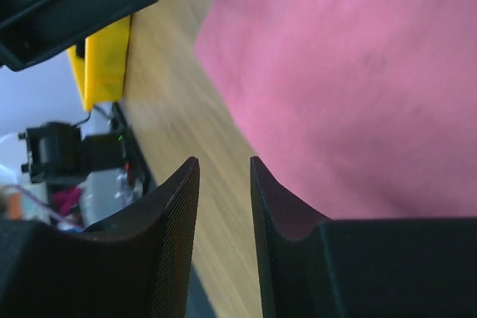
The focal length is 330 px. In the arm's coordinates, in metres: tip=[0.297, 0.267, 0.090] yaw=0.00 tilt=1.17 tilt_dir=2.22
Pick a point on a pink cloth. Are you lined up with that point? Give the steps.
Pink cloth: pixel (347, 49)
Where the gripper would land if lowered straight down: (324, 149)
Offset right in the picture ≈ 0.019 m
Offset up in the picture ≈ 0.054 m
Picture right, in the arm's axes = (cos(yaw), sin(yaw)) = (cos(0.00), sin(0.00)) = (1.000, 0.000)
Picture up, in the arm's axes = (-sin(yaw), cos(yaw)) = (0.000, 1.000)
Move = offset right · picture right + offset up · picture up = 0.019 · (1.000, 0.000) + 0.054 · (0.000, 1.000) = (0.019, 0.054) m
New position = tip + move = (0.297, 0.267) + (0.019, 0.054) = (0.316, 0.321) m
Length of the move = √(0.019² + 0.054²) = 0.057 m
Lined up (within 0.02 m)? 0.057 ≥ 0.02, so no
